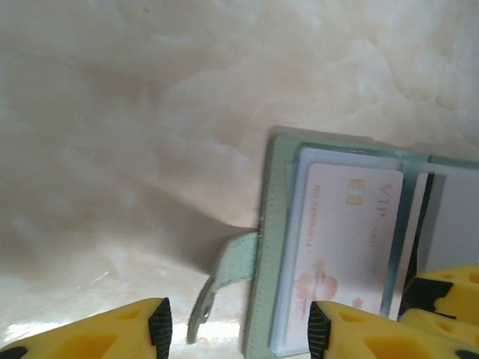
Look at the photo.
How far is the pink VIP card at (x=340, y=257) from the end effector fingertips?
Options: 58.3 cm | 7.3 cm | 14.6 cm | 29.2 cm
7.3 cm
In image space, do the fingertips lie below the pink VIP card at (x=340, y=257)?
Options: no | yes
yes
